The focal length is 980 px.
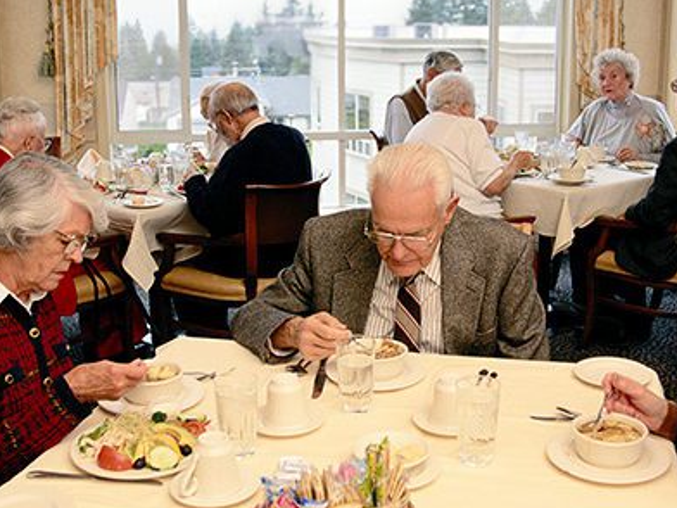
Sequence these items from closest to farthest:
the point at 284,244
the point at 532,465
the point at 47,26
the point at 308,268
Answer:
the point at 532,465
the point at 308,268
the point at 284,244
the point at 47,26

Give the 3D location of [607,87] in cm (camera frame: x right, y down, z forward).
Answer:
(156, -97, 563)

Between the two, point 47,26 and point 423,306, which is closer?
point 423,306

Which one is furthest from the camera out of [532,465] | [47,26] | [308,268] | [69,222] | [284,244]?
[47,26]

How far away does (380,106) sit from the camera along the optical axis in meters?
7.26

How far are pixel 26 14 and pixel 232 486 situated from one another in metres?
5.52

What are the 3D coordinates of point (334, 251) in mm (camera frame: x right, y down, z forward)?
(-11, -7, 2445)

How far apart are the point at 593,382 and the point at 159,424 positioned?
926mm

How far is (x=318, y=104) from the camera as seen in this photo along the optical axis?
23.7 feet

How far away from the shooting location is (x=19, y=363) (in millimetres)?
1984

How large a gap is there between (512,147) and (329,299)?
331 cm

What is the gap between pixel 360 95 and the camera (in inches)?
284

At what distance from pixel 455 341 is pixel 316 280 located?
38 centimetres

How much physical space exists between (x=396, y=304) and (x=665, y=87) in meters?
5.05

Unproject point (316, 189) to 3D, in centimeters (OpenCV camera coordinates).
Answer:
(-9, -27, 409)

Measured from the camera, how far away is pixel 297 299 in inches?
98.6

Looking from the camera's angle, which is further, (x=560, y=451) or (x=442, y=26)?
(x=442, y=26)

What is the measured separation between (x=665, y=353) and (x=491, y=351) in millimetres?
2610

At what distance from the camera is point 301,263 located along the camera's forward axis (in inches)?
98.7

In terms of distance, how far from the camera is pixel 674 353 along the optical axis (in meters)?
4.71

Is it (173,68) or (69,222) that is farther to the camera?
(173,68)

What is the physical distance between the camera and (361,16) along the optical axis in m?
7.04

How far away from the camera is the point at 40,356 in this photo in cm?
206
